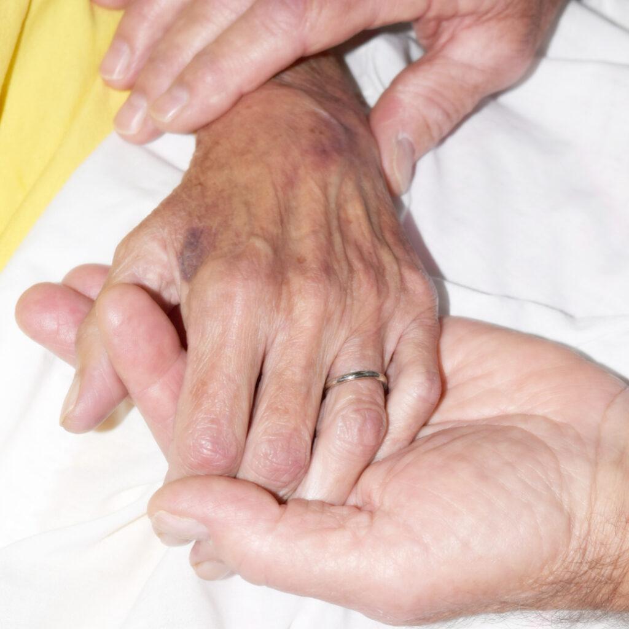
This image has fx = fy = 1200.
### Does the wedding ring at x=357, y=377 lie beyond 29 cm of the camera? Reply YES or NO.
YES.

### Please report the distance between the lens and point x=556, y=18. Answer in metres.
Approx. 0.526 m.

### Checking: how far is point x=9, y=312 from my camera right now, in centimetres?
Approx. 42.1 cm.

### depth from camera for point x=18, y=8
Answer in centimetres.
Approx. 42.2 cm.

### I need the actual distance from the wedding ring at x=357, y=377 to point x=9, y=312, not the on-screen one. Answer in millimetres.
Approx. 125 mm.

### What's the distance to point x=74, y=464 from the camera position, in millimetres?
Approx. 416 mm.

